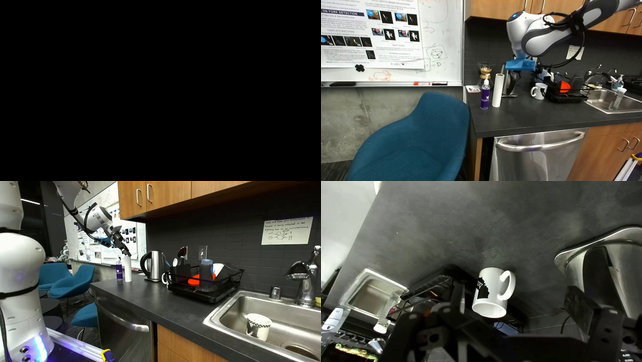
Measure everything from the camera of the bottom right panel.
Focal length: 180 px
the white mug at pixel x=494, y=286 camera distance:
18.0 inches.
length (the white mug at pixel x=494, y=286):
5.2 inches.
